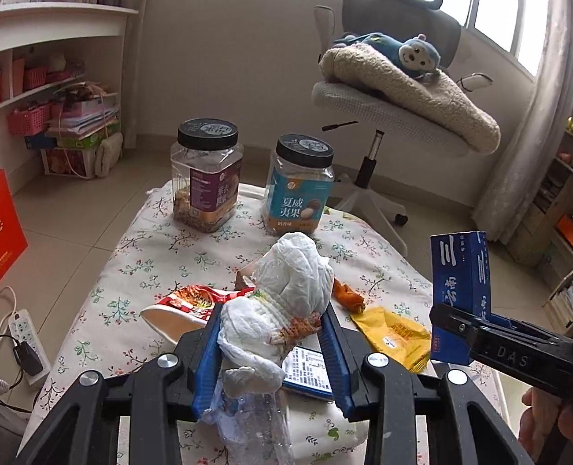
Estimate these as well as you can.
pixel (374,90) depth (from camera): 619 mm
farther object (pixel (281,335) | pixel (344,105)): pixel (344,105)
pixel (424,274) depth: 927 mm
